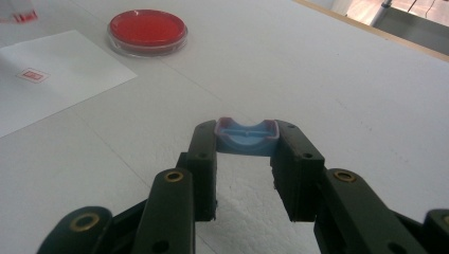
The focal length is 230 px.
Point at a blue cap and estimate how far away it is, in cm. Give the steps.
Position in the image: (246, 137)
Endpoints: (216, 135), (277, 138)
Size in pixels = sqrt((277 - 216)**2 + (138 - 135)**2) = 61 px
True size ~ 2.3 cm
Depth = focal length * true size / size in pixels = 230 * 2.3 / 61 = 8.7 cm
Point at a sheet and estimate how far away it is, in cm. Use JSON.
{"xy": [58, 74], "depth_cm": 19.0}
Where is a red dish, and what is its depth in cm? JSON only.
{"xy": [147, 26], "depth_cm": 24.0}
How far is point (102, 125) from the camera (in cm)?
16.1
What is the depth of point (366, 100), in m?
0.229
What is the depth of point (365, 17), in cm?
221.8
